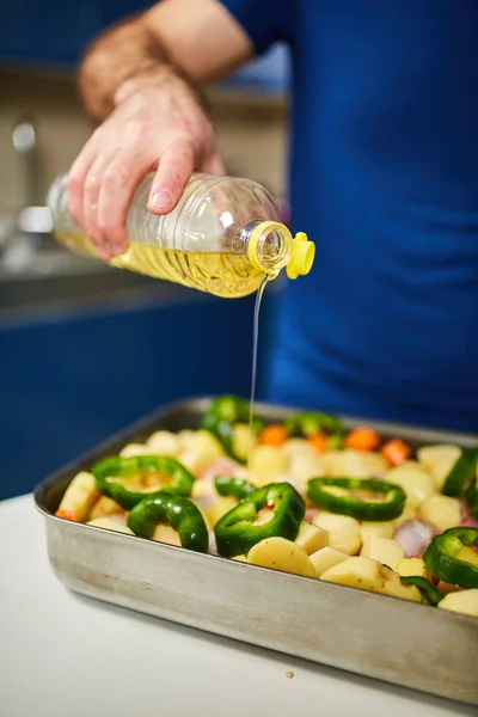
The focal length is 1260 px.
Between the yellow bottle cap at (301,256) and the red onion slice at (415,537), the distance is 21.7 cm.
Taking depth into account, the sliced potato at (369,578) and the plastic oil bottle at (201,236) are 26.7 cm apart.
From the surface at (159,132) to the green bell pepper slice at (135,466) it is 25.5 cm.
